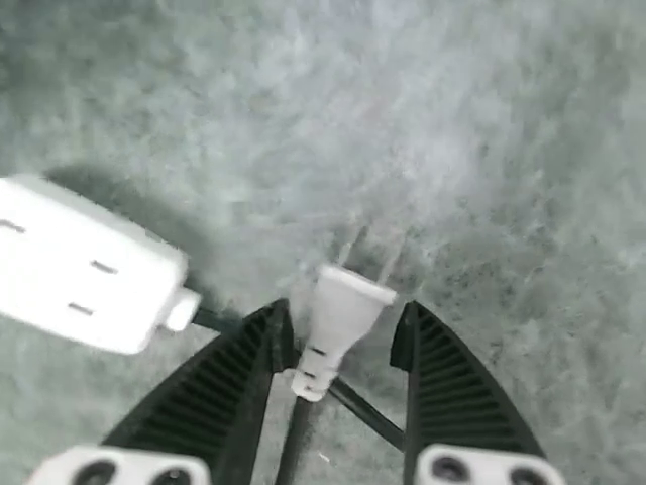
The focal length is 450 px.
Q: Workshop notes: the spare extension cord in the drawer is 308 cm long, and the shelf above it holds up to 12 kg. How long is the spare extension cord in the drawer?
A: 308 cm
Q: For this image, determine the depth of pixel (419, 50). Report lengths in millimeters. Leave out the unit.
A: 132
Q: In three-dimensional space, how far apart are the white outlet block located at (86, 265) and the white two-prong plug located at (342, 291)? Report lengths in millimeters. Leave out the unit.
A: 66
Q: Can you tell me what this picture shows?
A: A gripper's two black ridged fingers are on either side of a white two-prong plug, with a white outlet block nearby on a mottled grey-green surface.
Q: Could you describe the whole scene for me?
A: Two black ridged gripper fingers reach in from the bottom of the view, with a white plug and its two metal prongs between them. To the left is a white block with slots in it, and dark cords run from both the plug and the block. Everything is set against a mottled grey-green surface.
Q: Identify whichever of the white outlet block located at (86, 265) and the point located at (485, 121) lies farther from the camera.
A: point located at (485, 121)
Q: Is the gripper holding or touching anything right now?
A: The plug is between its open fingers, but it doesn't look firmly gripped.
Q: What's the as-the-crow-flies distance from pixel (182, 288) to the point located at (485, 121)? Report lengths in millimeters. Leave out the unit.
A: 102
